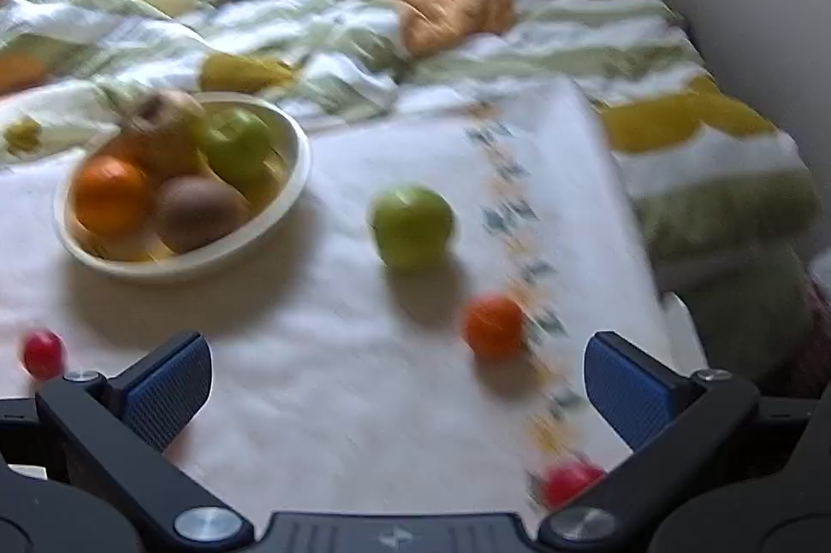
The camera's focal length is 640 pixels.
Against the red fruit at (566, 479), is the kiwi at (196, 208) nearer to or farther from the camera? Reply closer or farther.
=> Farther.
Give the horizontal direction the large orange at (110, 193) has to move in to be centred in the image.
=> Right.
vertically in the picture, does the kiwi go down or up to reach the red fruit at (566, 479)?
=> Down.
